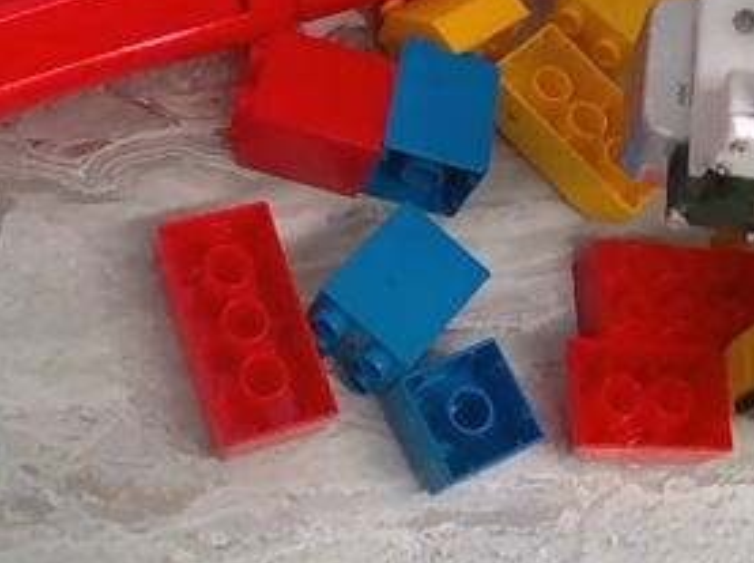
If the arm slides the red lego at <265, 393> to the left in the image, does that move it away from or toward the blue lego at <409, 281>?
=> away from
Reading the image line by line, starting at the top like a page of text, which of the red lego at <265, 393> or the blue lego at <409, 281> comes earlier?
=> the blue lego
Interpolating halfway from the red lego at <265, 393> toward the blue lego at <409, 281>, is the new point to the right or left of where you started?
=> right
